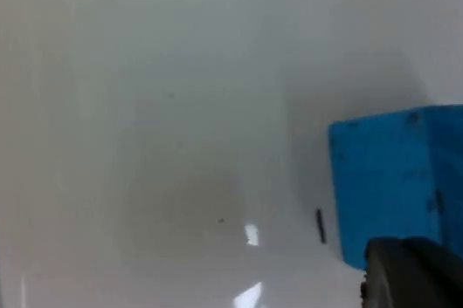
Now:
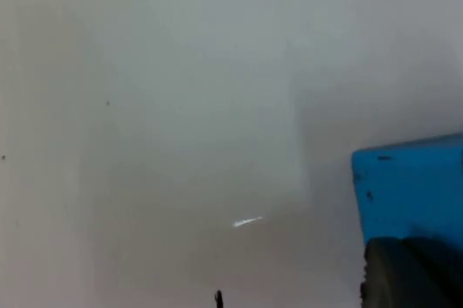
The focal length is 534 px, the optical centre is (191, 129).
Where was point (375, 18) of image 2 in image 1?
[432, 17]
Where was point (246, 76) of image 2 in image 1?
[338, 51]
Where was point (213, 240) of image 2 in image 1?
[309, 170]
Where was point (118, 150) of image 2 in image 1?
[244, 97]
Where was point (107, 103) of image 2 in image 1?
[238, 62]
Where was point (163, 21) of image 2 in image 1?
[281, 5]
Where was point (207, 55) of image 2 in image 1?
[311, 33]
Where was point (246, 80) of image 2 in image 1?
[338, 55]
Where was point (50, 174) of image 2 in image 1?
[196, 110]
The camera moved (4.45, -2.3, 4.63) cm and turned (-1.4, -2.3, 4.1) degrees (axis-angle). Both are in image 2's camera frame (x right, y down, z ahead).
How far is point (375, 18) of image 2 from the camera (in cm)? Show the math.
In image 1: (432, 17)
Lens distortion: small
With the camera's turn undone = (432, 17) rotated by (1.4, 2.3, -4.1) degrees = (450, -17)
Disparity in x = 450 - 375 = 75 px
Pixels from centre = 450 - 191 = 259 px
Depth = (focal length * move right - pixels from centre * move ahead) / disparity = (534 * 4.45 - 259 * 4.63) / 75 = (2376.3 - 1199.17) / 75 = 1177.13 / 75 = 15.7 cm
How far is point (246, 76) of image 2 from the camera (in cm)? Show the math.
In image 1: (338, 51)
Lens distortion: small
With the camera's turn undone = (338, 51) rotated by (1.4, 2.3, -4.1) degrees = (355, 25)
Disparity in x = 355 - 246 = 109 px
Pixels from centre = 355 - 191 = 164 px
Depth = (focal length * move right - pixels from centre * move ahead) / disparity = (534 * 4.45 - 164 * 4.63) / 109 = (2376.3 - 759.32) / 109 = 1616.98 / 109 = 14.8 cm
